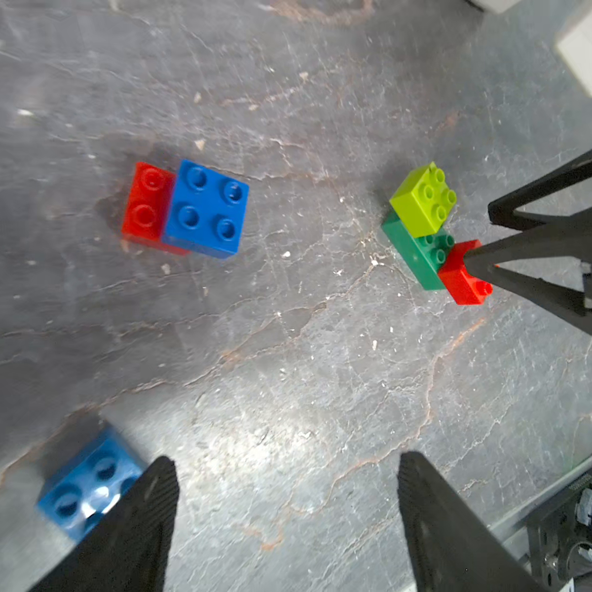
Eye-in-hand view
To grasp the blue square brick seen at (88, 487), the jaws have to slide left.
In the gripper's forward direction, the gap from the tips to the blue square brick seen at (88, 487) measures 0.021 m.
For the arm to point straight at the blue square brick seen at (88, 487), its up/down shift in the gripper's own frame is 0.037 m down.
